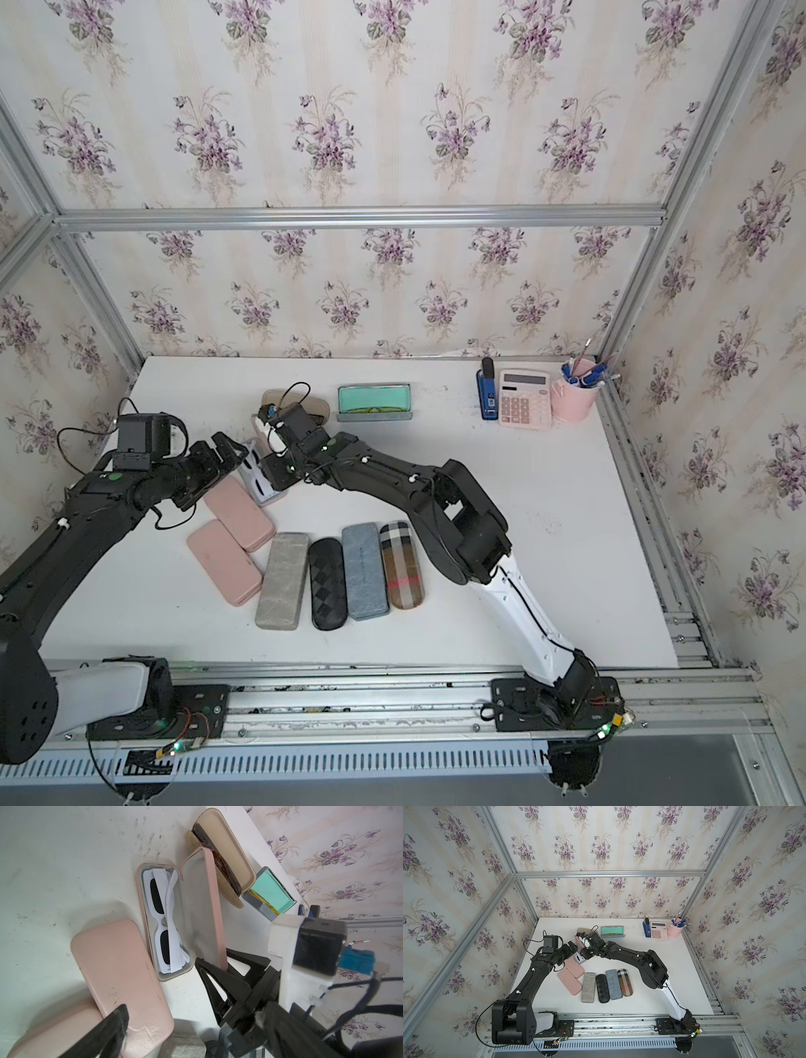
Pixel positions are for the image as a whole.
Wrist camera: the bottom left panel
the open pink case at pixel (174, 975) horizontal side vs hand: left
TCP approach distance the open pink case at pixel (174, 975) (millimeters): 110
